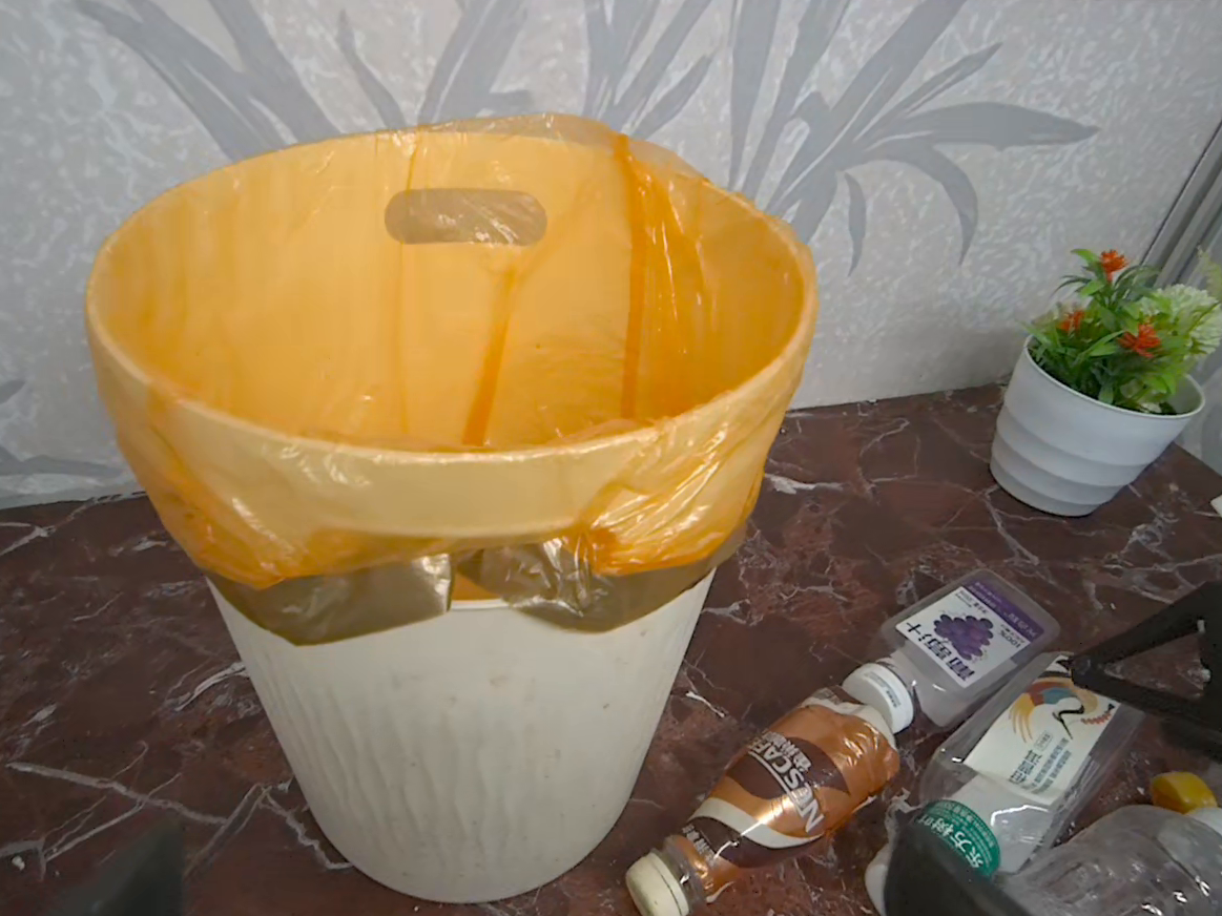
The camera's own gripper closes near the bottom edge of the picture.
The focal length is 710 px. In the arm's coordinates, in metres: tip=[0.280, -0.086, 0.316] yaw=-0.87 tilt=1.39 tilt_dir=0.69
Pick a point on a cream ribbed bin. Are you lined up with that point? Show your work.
Cream ribbed bin: pixel (465, 735)
Going straight down, the gripper lands: below the image
Error right in the image: about -0.014 m
Error up in the image: about 0.112 m
Image right, in the arm's axes = (cos(yaw), sin(yaw)) = (cos(-0.87), sin(-0.87)) = (0.645, -0.764)
Image up, in the arm's axes = (-sin(yaw), cos(yaw)) = (0.764, 0.645)
Move = error right * image right + error up * image up = -0.014 * (0.645, -0.764) + 0.112 * (0.764, 0.645) = (0.077, 0.083) m
New position = tip + move = (0.280, -0.086) + (0.077, 0.083) = (0.357, -0.003) m
Length of the move = sqrt(0.077^2 + 0.083^2) = 0.113 m
Lined up (within 0.02 m)? 0.113 >= 0.02, so no
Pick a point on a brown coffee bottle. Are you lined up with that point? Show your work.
Brown coffee bottle: pixel (784, 790)
Going straight down, the gripper lands: below the image
Error right in the image: about 0.151 m
Error up in the image: about 0.157 m
Image right, in the arm's axes = (cos(yaw), sin(yaw)) = (cos(-0.87), sin(-0.87)) = (0.645, -0.764)
Image up, in the arm's axes = (-sin(yaw), cos(yaw)) = (0.764, 0.645)
Move = error right * image right + error up * image up = 0.151 * (0.645, -0.764) + 0.157 * (0.764, 0.645) = (0.217, -0.014) m
New position = tip + move = (0.280, -0.086) + (0.217, -0.014) = (0.497, -0.100) m
Length of the move = sqrt(0.217^2 + (-0.014)^2) = 0.217 m
Lined up (within 0.02 m)? 0.217 >= 0.02, so no
